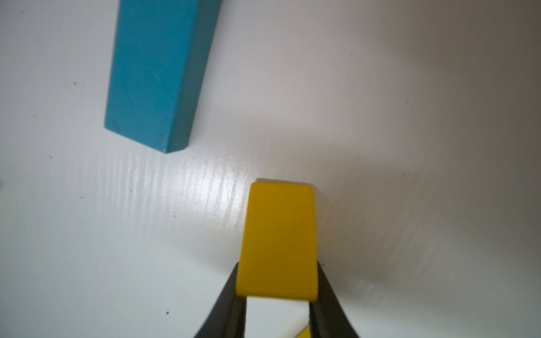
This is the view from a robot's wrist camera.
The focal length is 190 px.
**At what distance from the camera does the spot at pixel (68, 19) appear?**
About 8.3 centimetres.

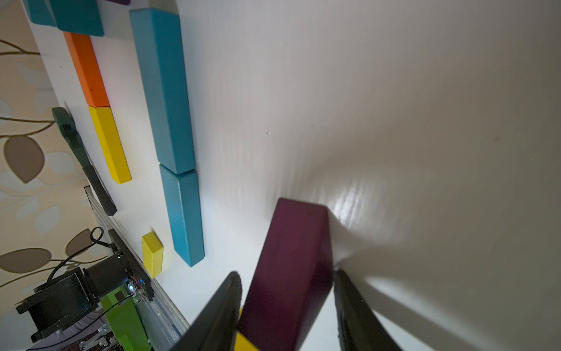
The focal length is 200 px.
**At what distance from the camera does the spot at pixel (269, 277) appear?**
About 8.7 centimetres.

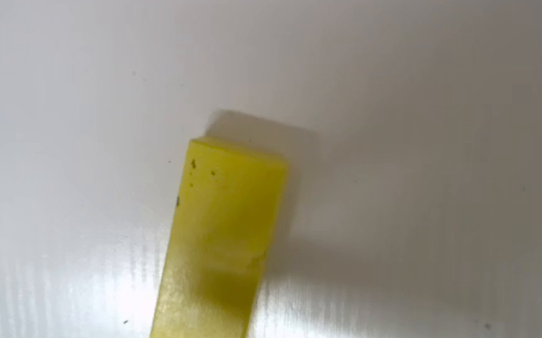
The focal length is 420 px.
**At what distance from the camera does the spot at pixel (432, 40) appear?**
About 12.3 centimetres.

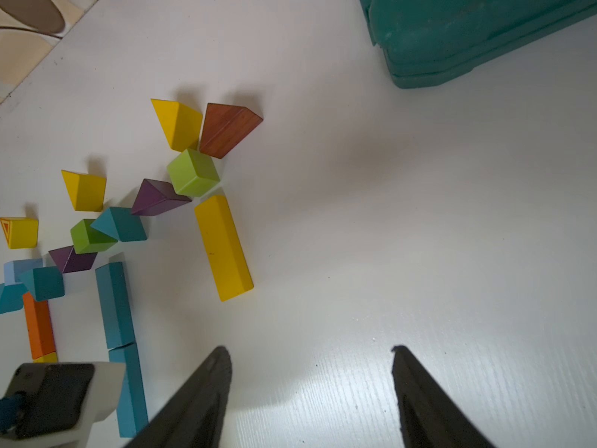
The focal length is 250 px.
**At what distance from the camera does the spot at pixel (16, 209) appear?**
About 41.2 centimetres.

